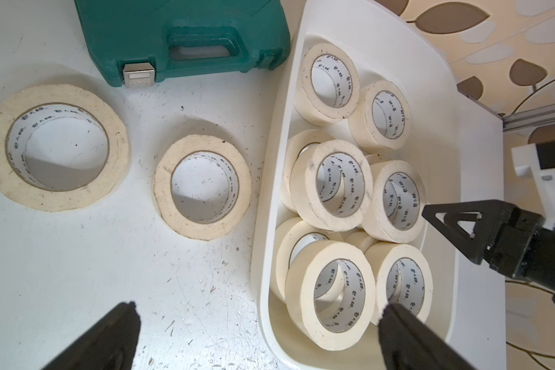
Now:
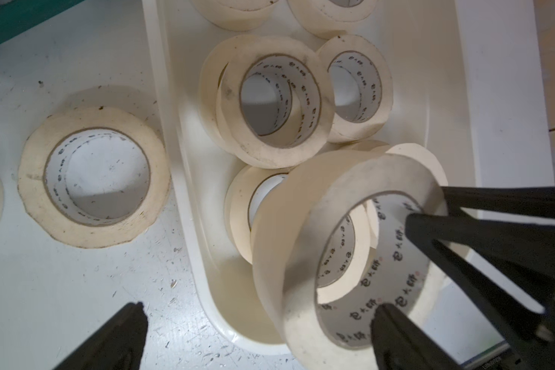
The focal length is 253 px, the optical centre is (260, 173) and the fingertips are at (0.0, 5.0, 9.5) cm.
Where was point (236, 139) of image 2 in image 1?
[307, 198]
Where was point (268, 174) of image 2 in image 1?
[311, 230]
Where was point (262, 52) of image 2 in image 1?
[337, 148]
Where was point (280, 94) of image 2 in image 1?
[329, 176]
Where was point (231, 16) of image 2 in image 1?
[317, 116]
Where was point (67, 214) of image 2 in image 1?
[175, 204]
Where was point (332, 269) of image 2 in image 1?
[340, 322]
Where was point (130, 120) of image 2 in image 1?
[238, 156]
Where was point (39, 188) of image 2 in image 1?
[167, 179]
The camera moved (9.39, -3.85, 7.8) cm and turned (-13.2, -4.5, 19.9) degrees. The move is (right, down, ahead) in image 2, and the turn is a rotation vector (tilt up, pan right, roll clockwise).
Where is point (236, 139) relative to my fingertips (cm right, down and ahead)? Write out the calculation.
In image 1: (307, 198)
Lens distortion: small
Without the rotation = (307, 198) rotated by (13.2, 4.5, -19.9) degrees = (324, 119)
Parallax in x = 324 − 236 = 88 px
Pixels from centre = 324 − 260 = 64 px
Depth = (focal length × move right − pixels from centre × move ahead) / parallax = (253 × 9.39 − 64 × 7.8) / 88 = (2375.67 − 499.2) / 88 = 1876.47 / 88 = 21.3 cm
Right of the camera ≈ -2.0 cm
Down from the camera ≈ -2.6 cm
Offset = (right, down, depth) − fingertips = (-2.0, -2.6, 21.3) − (0.0, 5.0, 9.5) = (-2.0, -7.6, 11.8) cm
Between the fingers? no
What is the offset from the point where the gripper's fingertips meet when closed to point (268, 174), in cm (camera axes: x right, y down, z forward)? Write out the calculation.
In image 1: (311, 230)
Lens distortion: small
Without the rotation = (311, 230) rotated by (13.2, 4.5, -19.9) degrees = (337, 148)
Parallax in x = 337 − 268 = 69 px
Pixels from centre = 337 − 260 = 77 px
Depth = (focal length × move right − pixels from centre × move ahead) / parallax = (253 × 9.39 − 77 × 7.8) / 69 = (2375.67 − 600.6) / 69 = 1775.07 / 69 = 25.7 cm
Right of the camera = (x − centre x) × depth / focal length = (268 − 260) × 25.7 / 253 = 0.8 cm
Down from the camera = (y − centre y) × depth / focal length = (174 − 173) × 25.7 / 253 = 0.1 cm
Offset = (right, down, depth) − fingertips = (0.8, 0.1, 25.7) − (0.0, 5.0, 9.5) = (0.8, -4.9, 16.2) cm
Between the fingers? no
